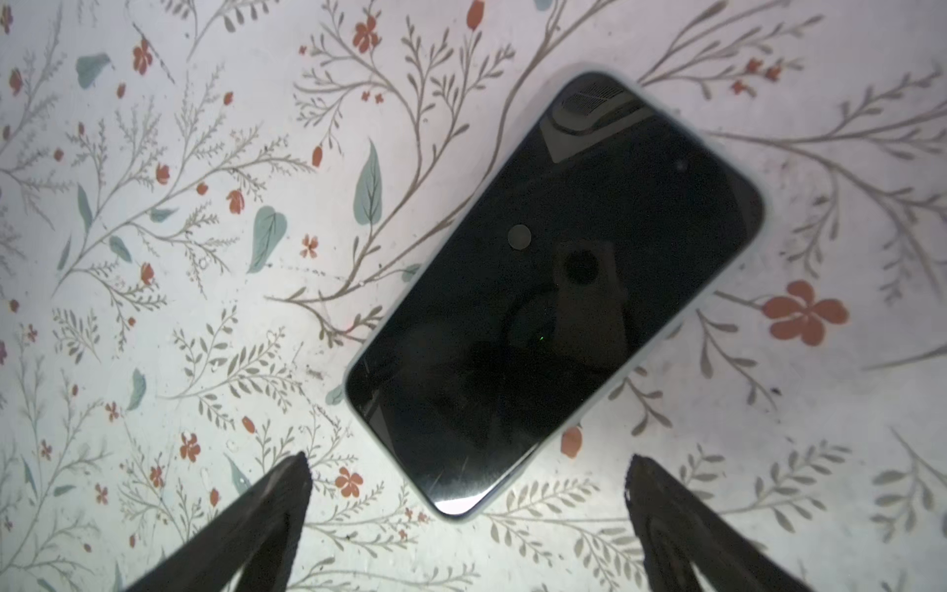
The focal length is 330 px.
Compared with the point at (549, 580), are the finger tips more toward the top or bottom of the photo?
top
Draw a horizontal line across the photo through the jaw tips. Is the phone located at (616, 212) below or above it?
above
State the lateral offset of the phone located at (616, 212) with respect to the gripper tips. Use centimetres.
4.9 centimetres to the right
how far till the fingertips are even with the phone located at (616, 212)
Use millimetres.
~44 millimetres
